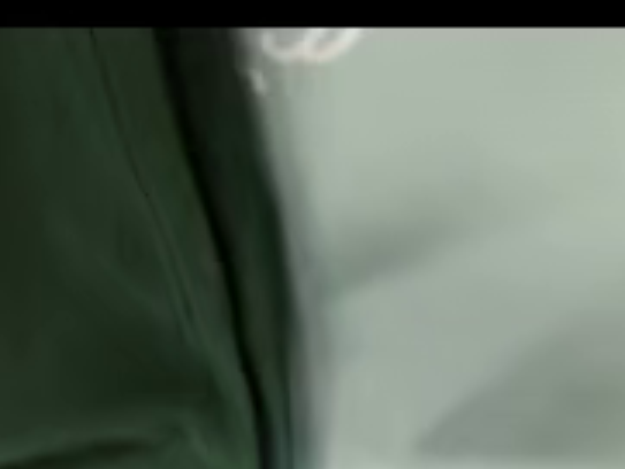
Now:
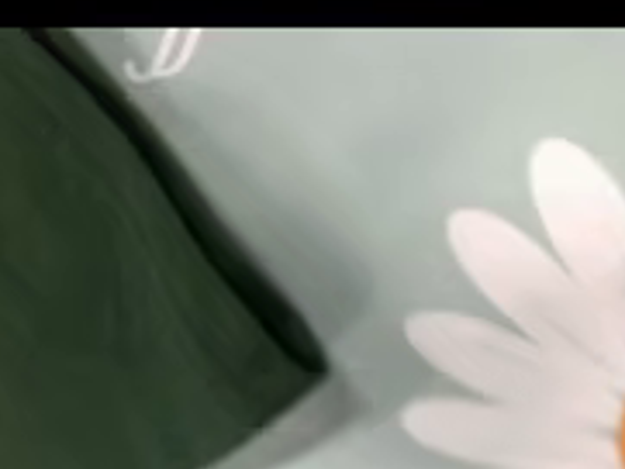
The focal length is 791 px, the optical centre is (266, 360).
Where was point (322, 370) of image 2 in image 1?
moved
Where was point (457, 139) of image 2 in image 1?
out of view
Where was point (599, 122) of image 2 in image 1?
out of view
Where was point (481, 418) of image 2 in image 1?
out of view
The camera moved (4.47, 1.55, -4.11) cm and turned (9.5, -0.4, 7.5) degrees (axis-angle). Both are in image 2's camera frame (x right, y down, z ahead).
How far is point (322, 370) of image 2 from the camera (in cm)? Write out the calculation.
In image 1: it moved, so can't triangulate
Depth ≈ 18.3 cm
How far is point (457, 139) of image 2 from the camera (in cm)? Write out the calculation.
In image 1: out of view, so can't triangulate
Depth ≈ 14.5 cm
